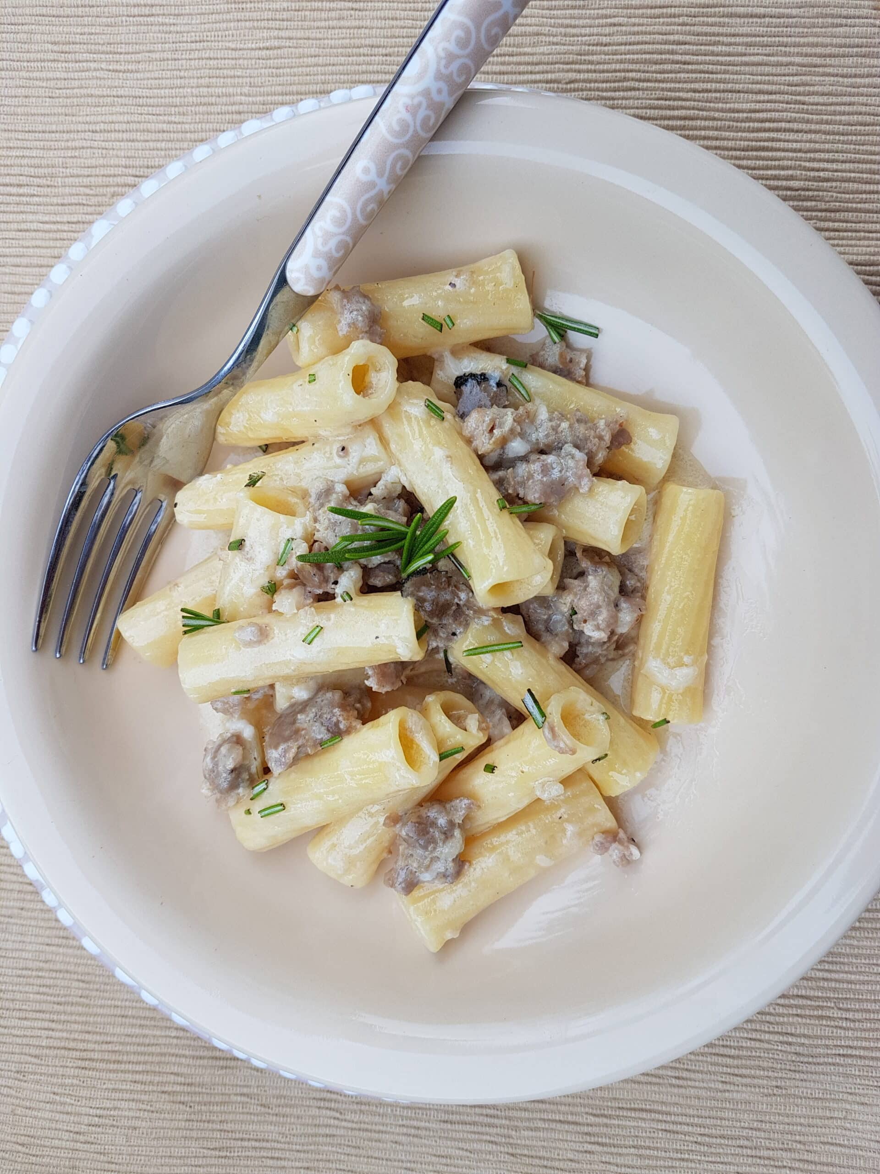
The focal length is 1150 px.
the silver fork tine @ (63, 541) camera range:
25.6 centimeters
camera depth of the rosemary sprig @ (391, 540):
24.7 centimeters
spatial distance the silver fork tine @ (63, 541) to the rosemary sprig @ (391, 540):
7.4 centimeters
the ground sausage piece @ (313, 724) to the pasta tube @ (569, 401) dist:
9.2 centimeters
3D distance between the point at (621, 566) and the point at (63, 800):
13.7 centimeters
